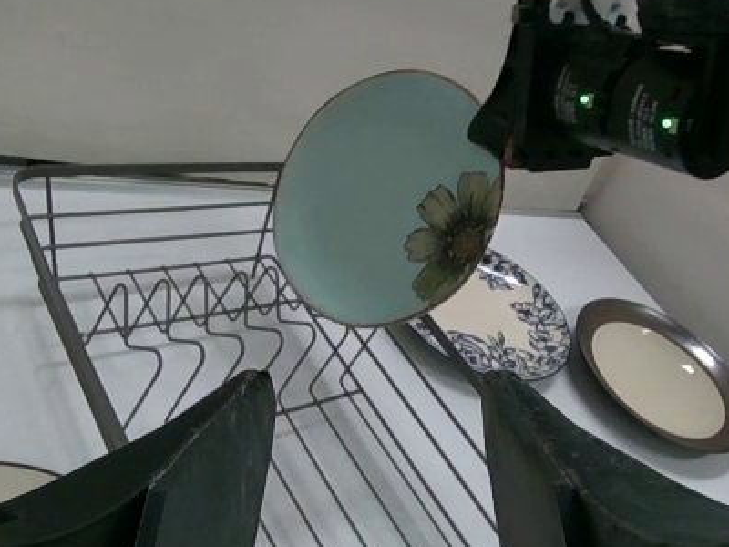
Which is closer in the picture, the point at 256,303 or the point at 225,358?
the point at 225,358

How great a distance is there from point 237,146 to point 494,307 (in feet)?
1.078

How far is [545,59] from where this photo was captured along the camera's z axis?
392 millimetres

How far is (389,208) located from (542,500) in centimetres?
45.9

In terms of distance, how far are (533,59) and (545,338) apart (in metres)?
0.424

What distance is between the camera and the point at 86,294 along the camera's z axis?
0.593m

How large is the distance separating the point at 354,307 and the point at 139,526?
46.3 centimetres

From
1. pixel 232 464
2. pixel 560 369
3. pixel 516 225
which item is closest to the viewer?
pixel 232 464

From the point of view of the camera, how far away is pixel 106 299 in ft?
1.943

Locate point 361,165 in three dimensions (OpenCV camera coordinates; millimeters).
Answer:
(-2, -82, 549)

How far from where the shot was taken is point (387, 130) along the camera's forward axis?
0.542 metres

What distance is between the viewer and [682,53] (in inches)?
13.10

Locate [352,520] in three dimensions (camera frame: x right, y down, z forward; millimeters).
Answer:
(-8, 179, 510)

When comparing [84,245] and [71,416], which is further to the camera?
[84,245]

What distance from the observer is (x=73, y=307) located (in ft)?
1.896

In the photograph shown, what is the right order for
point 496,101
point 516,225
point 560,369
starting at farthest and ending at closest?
point 516,225 → point 560,369 → point 496,101

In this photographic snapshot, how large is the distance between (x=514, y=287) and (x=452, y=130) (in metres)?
0.339

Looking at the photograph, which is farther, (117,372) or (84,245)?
(84,245)

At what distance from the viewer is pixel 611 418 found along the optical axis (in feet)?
2.334

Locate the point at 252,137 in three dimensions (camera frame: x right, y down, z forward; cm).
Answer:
(-12.0, -14.6, 78.3)

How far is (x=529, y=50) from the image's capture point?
1.278 feet

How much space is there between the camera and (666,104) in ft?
1.072

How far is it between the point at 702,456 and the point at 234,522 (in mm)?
725
